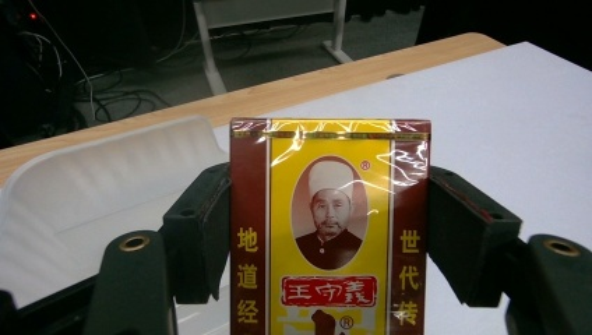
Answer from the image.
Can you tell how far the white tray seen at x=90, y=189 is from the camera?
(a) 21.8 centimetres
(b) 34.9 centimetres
a
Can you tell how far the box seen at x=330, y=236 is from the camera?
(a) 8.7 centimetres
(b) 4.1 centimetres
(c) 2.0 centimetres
a
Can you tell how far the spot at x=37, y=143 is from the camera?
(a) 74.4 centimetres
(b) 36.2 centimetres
b
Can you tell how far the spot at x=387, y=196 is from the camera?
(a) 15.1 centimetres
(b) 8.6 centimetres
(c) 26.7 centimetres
b
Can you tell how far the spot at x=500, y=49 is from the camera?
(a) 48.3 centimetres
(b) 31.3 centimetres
a
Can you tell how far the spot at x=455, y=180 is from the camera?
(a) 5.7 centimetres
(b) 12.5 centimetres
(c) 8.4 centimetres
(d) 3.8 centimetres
c
